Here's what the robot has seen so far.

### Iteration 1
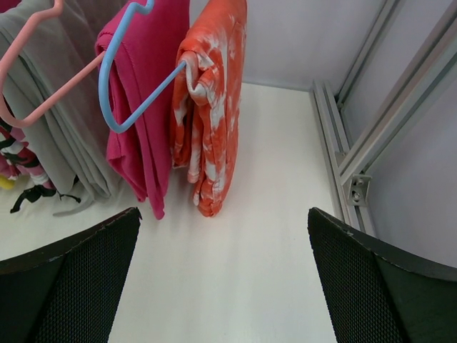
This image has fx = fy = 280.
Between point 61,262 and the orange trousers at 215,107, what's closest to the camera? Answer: point 61,262
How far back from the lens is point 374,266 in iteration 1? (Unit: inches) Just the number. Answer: 3.3
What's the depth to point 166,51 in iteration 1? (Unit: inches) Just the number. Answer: 12.3

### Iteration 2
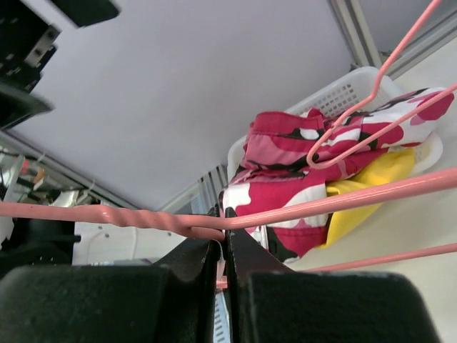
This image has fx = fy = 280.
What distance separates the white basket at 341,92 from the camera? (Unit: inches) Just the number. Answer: 22.4
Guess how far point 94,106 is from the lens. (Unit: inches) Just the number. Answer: 25.0
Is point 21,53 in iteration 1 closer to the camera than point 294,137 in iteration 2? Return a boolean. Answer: True
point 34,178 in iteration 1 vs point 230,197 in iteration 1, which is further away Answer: point 230,197 in iteration 1
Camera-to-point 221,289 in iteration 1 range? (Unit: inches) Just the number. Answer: 16.3
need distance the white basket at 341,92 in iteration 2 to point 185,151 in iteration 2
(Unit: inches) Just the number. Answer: 16.2
